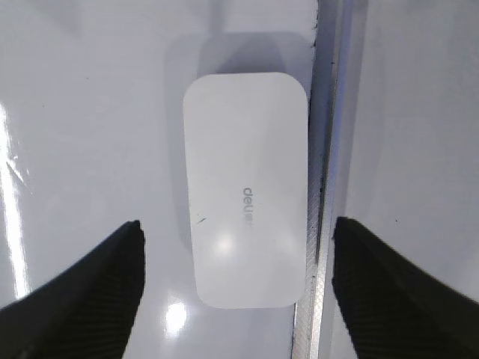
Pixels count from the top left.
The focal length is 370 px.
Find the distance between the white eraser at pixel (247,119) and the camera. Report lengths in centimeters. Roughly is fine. The white eraser at pixel (247,119) sits about 17 cm away.
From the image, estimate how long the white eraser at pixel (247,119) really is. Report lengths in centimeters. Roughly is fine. Somewhere around 13 cm.
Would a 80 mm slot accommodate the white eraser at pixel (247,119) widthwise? Yes
